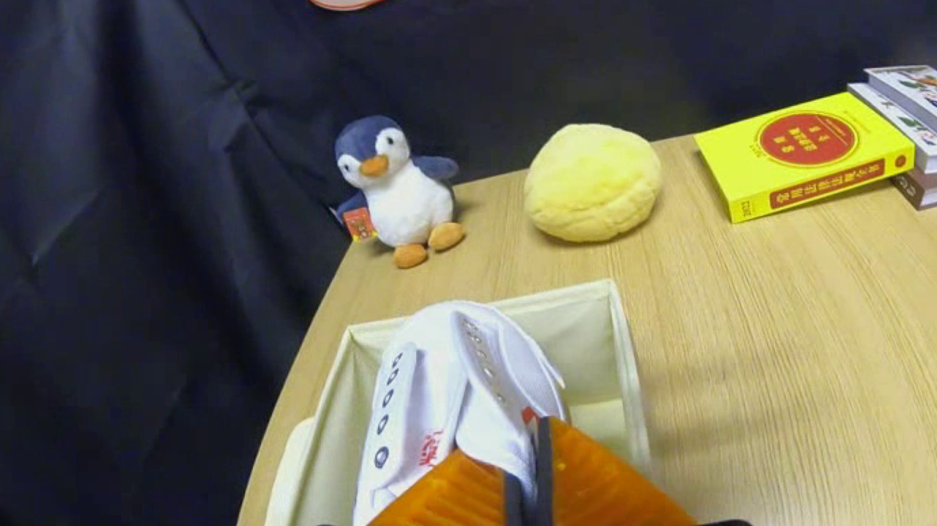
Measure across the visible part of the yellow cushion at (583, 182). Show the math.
Real size ≈ 15.1 cm
Edge pixels: (525, 182), (660, 182)
Size in pixels = 660 - 525 = 135 px
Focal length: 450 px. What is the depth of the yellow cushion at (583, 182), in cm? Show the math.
Distance from the camera = focal length · real size / size in pixels = 450 · 15.1 / 135 = 50.3 cm
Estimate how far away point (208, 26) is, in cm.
63.7
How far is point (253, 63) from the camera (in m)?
0.710
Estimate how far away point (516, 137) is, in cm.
77.9
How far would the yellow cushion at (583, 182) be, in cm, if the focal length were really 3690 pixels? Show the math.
Distance from the camera = focal length · real size / size in pixels = 3690 · 15.1 / 135 = 412.7 cm
